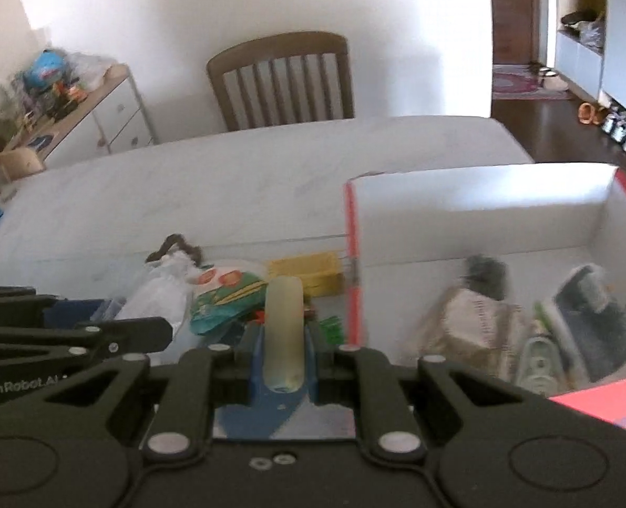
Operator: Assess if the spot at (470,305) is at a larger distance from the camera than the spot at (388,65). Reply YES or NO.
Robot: NO
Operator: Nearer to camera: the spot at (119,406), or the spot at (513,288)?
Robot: the spot at (119,406)
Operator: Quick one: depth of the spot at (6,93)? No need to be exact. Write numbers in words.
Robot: eighty-five centimetres
